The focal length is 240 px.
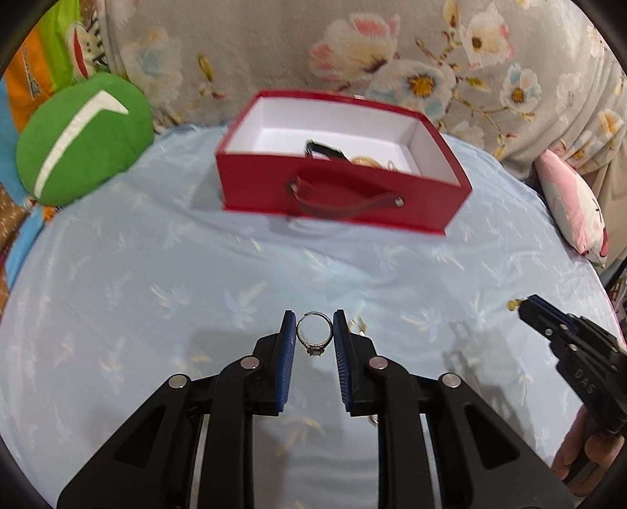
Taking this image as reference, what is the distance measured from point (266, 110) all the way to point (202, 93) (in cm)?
16.9

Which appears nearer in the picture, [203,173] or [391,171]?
[391,171]

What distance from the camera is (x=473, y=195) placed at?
1.410 feet

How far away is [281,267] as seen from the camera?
254mm

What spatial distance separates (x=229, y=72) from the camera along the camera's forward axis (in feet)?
1.233

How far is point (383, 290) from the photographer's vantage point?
0.250m

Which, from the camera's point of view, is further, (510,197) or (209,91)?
(510,197)

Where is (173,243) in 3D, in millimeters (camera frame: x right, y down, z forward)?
(-170, -13, 260)

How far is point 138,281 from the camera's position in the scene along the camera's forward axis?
21.9 cm

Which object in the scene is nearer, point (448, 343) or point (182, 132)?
point (448, 343)

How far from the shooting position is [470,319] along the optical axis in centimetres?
23.2

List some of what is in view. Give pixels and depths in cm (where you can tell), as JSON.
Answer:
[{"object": "red box", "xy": [341, 188], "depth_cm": 27.7}, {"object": "floral blanket", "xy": [392, 59], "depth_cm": 36.8}, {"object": "green round cushion", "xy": [82, 141]}, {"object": "pink pillow", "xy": [576, 208]}, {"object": "silver ring", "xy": [314, 338]}]

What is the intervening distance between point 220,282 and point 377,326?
0.162 meters

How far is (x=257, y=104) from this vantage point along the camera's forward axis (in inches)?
14.64

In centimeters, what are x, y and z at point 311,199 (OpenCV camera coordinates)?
(-0.3, -6.6, 28.5)

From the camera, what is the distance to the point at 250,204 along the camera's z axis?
0.307 metres

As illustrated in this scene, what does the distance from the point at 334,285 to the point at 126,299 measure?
230 mm

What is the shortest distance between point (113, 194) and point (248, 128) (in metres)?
0.277
